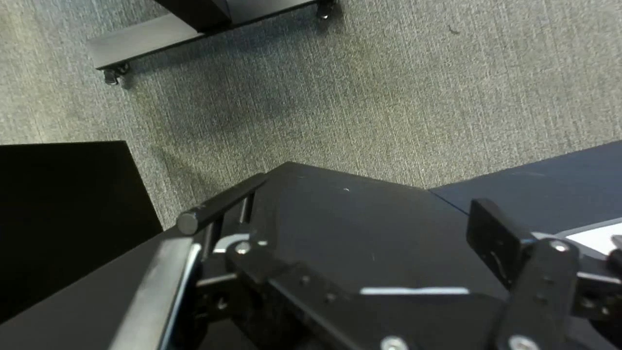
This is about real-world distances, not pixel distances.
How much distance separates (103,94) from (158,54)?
18.9 centimetres

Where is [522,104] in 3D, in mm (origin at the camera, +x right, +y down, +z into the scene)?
(504, -172, 856)

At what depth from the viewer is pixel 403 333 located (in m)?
0.072

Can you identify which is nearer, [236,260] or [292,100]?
[236,260]

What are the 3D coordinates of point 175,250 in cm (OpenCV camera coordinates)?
(-4.2, 2.2, 10.9)

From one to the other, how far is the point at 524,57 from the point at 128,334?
3.228 ft

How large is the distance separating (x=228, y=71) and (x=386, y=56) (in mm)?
402

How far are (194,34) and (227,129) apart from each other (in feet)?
0.786

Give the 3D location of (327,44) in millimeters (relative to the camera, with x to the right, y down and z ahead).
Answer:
(38, -330, 890)

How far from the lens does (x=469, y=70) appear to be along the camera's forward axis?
85.9 cm

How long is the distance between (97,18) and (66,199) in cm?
57.1

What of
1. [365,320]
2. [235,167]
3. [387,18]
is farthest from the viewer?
[235,167]

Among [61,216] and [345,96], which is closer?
[61,216]

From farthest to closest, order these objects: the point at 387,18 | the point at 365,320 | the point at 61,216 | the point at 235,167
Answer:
the point at 235,167, the point at 387,18, the point at 61,216, the point at 365,320

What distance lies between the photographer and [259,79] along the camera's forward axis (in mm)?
920

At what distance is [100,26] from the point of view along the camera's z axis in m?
0.945

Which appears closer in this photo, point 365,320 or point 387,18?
point 365,320

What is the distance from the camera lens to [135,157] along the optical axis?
97.6 centimetres

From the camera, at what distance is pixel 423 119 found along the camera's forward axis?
888mm

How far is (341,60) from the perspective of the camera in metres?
0.891

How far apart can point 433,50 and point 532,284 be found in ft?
2.862

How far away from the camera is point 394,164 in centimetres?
91.4

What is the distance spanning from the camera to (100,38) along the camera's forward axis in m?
0.853
